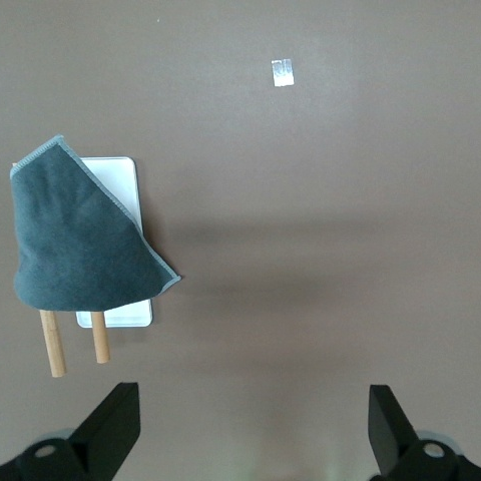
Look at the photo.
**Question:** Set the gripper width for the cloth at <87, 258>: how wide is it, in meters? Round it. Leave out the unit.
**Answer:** 0.14

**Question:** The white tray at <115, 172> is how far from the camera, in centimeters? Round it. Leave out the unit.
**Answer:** 52

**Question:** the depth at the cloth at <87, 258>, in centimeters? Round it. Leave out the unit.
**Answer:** 43

